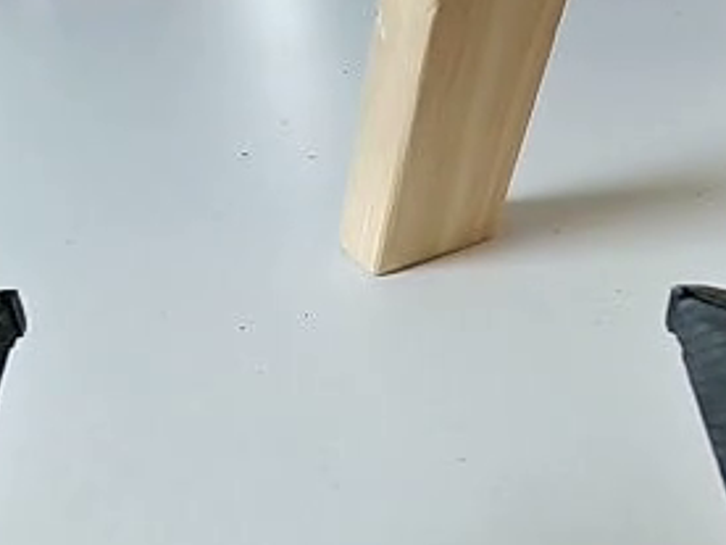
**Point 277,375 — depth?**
About 167 millimetres

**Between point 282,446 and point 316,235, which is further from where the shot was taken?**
Point 316,235

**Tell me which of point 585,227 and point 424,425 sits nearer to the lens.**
Point 424,425

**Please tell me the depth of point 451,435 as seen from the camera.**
About 153 millimetres

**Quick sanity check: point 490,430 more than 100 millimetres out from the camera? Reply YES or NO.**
YES

